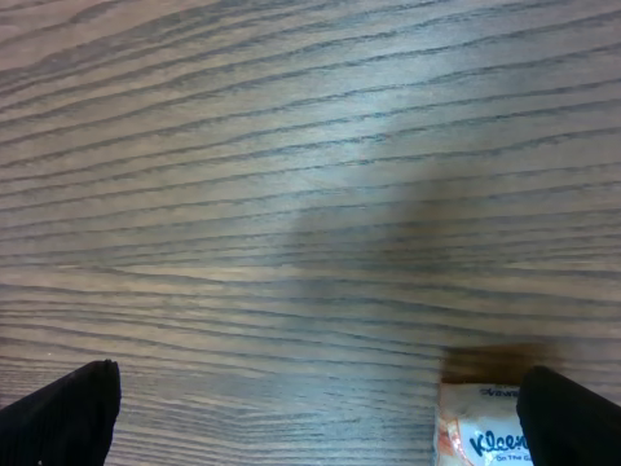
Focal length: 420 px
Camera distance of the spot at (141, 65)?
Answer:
Along the camera's viewing axis, the spot at (141, 65) is 18.4 centimetres out.
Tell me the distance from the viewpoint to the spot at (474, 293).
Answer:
The camera sees the spot at (474, 293) at a depth of 17.2 centimetres.
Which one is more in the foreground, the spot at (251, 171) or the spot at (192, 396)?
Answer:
Weighing the spot at (251, 171) against the spot at (192, 396) for camera distance, the nearer is the spot at (251, 171).
